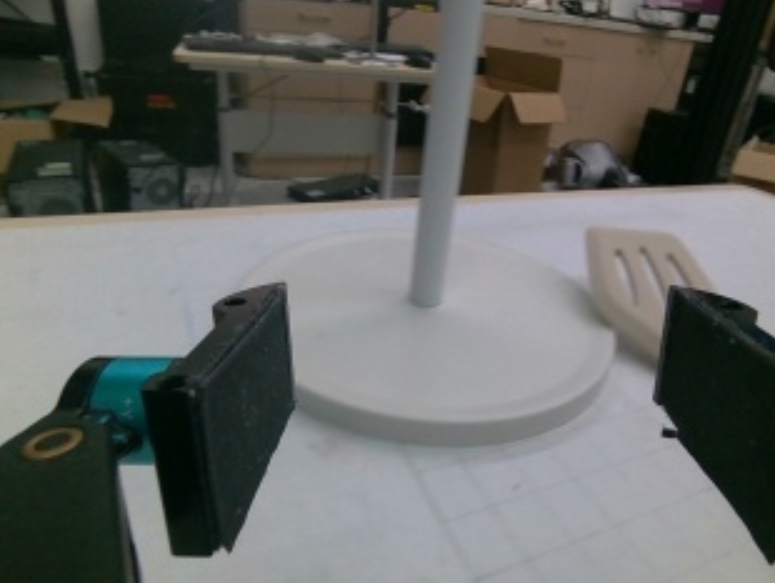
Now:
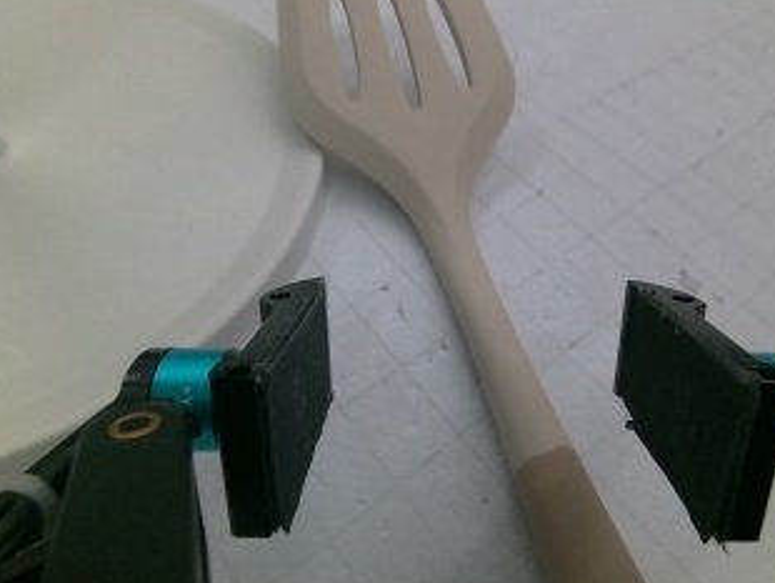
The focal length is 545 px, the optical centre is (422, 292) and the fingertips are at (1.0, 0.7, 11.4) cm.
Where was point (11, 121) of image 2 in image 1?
[447, 286]
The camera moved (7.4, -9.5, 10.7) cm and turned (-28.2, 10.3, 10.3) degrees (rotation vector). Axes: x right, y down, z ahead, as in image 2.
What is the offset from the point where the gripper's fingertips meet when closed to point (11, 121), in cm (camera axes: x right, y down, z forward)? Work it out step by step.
In image 1: (447, 286)
Lens distortion: small
With the camera's turn undone = (447, 286) rotated by (28.2, -10.3, -10.3) degrees = (315, -4)
Disparity in x = 315 − 11 = 304 px
Pixels from centre = 315 − 422 = -107 px
Depth = (focal length × move right − pixels from centre × move ahead) / disparity = (545 × 7.4 − (-107) × 10.7) / 304 = (4033 − (-1144.9)) / 304 = 5177.9 / 304 = 17.0 cm
Right of the camera ≈ -13.0 cm
Down from the camera ≈ -5.4 cm
Offset = (right, down, depth) − fingertips = (-13.0, -5.4, 17.0) − (1.0, 0.7, 11.4) = (-14.0, -6.1, 5.6) cm
Is that point where the fingertips would close? no
